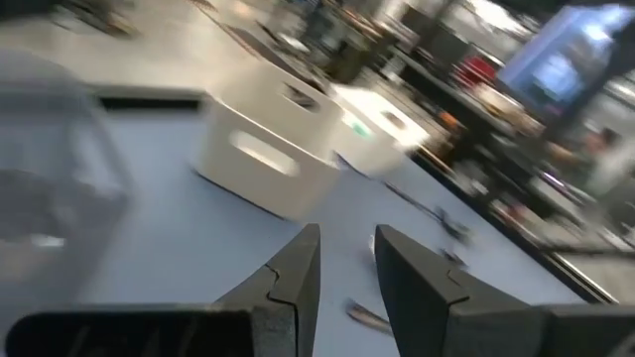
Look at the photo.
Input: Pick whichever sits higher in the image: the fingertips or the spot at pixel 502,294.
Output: the fingertips
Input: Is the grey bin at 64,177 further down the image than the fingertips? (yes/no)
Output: no
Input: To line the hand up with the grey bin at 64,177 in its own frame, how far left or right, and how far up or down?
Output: 7.9 inches to the left and 0.9 inches down
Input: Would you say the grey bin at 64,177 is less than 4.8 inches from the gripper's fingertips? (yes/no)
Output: no
